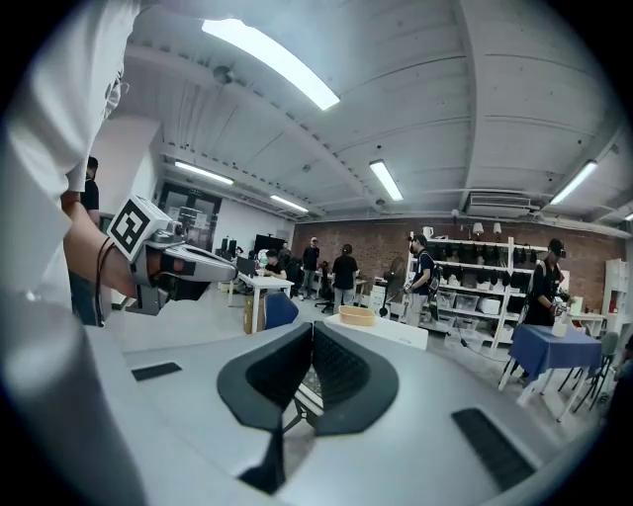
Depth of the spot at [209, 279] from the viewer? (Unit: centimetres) 17.8 cm
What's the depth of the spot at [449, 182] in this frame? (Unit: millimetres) 2126 mm
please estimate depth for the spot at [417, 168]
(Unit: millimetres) 2091 mm
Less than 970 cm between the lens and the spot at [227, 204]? Yes
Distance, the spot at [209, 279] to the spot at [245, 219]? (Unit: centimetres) 542.3 cm
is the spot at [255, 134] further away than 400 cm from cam No
